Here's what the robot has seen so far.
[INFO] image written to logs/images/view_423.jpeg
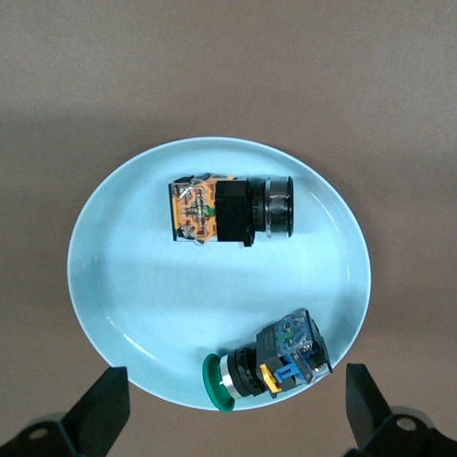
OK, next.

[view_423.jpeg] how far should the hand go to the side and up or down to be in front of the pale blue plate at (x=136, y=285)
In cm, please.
7.3 cm to the left; 2.0 cm up.

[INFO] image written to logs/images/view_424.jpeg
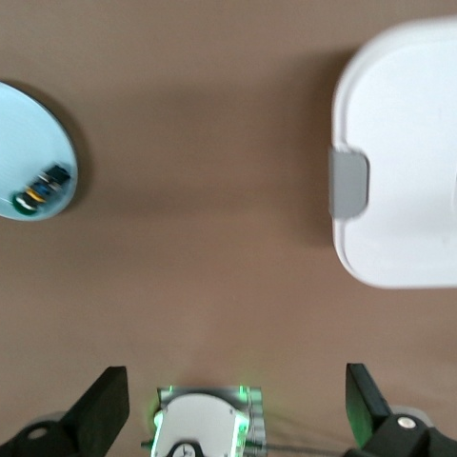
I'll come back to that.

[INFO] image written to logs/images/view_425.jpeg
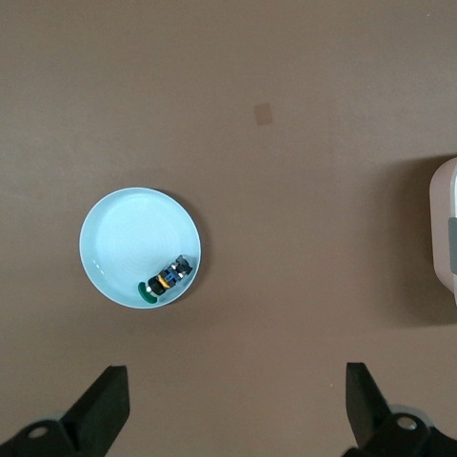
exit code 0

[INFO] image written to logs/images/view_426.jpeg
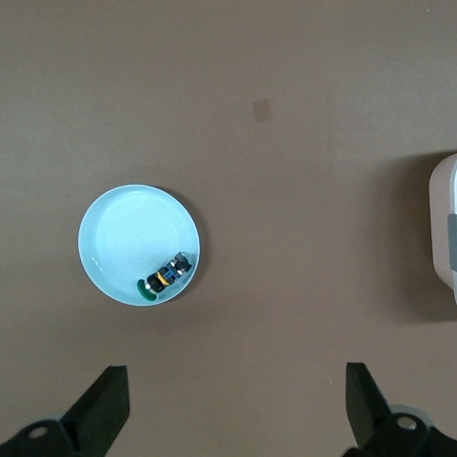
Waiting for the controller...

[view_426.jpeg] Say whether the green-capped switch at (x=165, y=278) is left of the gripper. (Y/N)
Y.

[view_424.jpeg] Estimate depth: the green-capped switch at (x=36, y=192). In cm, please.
47.0 cm.

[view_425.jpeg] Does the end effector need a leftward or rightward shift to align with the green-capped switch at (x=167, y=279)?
Left.

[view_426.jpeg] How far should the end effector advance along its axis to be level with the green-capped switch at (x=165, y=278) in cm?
36.7 cm.

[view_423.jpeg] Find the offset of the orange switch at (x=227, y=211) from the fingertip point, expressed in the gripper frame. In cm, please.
0.9 cm to the left; 7.0 cm up; 4.2 cm forward.

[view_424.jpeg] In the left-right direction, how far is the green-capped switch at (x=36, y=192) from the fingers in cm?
28.1 cm to the left.

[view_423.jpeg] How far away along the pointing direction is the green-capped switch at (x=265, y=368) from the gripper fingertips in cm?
5.6 cm.

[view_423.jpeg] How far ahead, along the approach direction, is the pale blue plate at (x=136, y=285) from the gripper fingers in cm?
8.1 cm.

